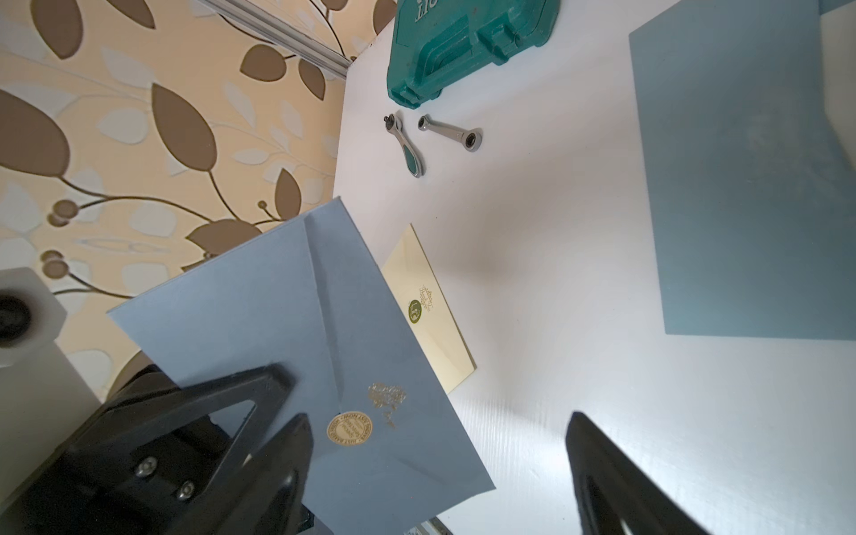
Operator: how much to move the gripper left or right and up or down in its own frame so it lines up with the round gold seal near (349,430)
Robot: Left 0.050 meters, then down 0.069 meters.
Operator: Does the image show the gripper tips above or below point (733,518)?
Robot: Above.
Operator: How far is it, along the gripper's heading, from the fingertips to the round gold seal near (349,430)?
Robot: ~0.051 meters.
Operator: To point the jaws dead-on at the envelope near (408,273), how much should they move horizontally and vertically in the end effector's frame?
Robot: Left 0.041 meters, then down 0.119 meters.
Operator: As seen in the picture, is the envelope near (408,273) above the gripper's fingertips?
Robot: Yes.
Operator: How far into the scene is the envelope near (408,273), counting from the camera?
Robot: ~0.433 meters.
